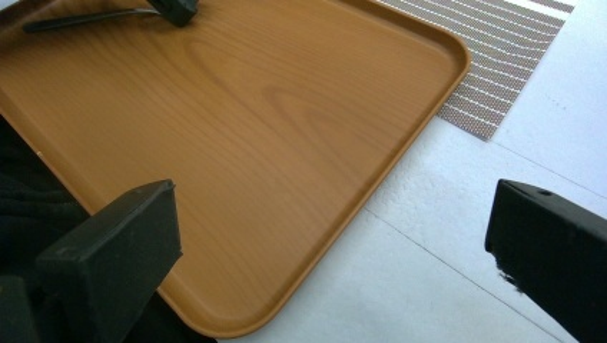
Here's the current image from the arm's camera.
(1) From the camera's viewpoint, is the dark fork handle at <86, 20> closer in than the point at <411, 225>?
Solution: no
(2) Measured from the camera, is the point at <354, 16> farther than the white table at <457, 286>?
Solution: yes
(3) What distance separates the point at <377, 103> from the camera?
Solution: approx. 223 mm
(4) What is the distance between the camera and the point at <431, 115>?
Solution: approx. 205 mm
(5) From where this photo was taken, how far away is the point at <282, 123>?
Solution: approx. 220 mm
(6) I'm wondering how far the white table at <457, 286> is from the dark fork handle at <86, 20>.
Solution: approx. 376 mm
